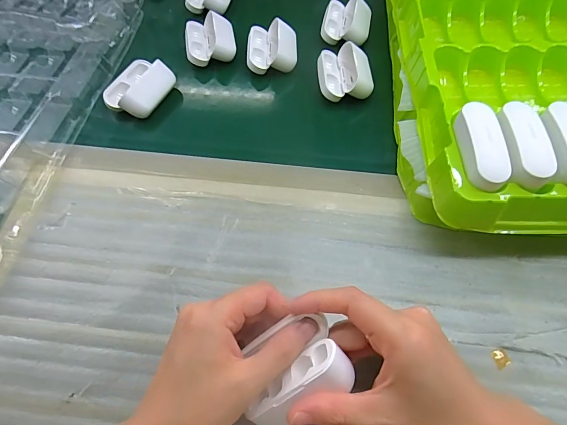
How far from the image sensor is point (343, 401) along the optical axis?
18.5 cm

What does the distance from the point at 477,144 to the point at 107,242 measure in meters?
0.29

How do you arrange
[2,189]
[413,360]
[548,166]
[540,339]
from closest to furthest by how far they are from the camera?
[413,360]
[548,166]
[540,339]
[2,189]

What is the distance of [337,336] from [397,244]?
109 mm

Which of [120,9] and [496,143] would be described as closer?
[496,143]

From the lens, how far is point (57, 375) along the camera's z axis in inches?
10.07

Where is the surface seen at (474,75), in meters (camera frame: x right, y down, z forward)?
(0.169, -0.121, 0.311)

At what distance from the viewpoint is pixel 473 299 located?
25.7cm

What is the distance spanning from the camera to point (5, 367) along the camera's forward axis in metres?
0.26

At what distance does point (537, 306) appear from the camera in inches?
9.88

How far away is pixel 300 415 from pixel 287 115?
0.922ft

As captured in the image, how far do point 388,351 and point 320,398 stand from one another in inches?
1.68

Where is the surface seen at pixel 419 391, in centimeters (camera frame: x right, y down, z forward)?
(7.0, 9.1, 18.0)

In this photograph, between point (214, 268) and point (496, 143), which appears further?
point (214, 268)

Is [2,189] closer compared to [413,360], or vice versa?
[413,360]

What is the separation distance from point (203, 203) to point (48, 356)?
5.97 inches

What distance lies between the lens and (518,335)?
242 mm

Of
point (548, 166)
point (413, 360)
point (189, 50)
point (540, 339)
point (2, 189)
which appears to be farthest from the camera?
point (189, 50)

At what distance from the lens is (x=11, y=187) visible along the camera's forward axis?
1.108 ft

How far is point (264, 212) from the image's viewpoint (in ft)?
1.00

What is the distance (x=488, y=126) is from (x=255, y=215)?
0.18 metres

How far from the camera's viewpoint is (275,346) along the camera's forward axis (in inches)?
7.93

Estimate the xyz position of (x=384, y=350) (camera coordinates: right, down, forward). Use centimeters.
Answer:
(5.3, 7.1, 18.4)
